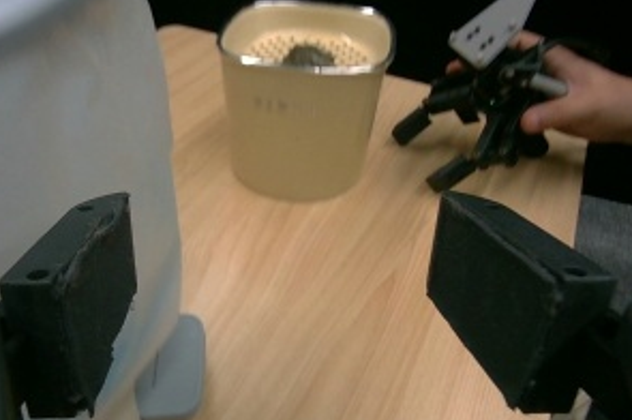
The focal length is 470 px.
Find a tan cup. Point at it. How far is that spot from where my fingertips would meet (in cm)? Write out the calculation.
Where the fingertips would meet: at (273, 217), depth: about 10.8 cm
Tan cup: at (301, 103), depth: about 36.0 cm
Ahead = object depth - fingertip depth = 36.0 - 10.8 = 25.2 cm
Right of the fingertips: about 3.2 cm
Down from the fingertips: about -9.9 cm
Straight-line distance = sqrt(ahead^2 + right^2 + down^2) = sqrt(25.2^2 + 3.2^2 + (-9.9)^2) = 27.3 cm
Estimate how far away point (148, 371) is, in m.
0.271
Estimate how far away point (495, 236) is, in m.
0.086
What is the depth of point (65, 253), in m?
0.082
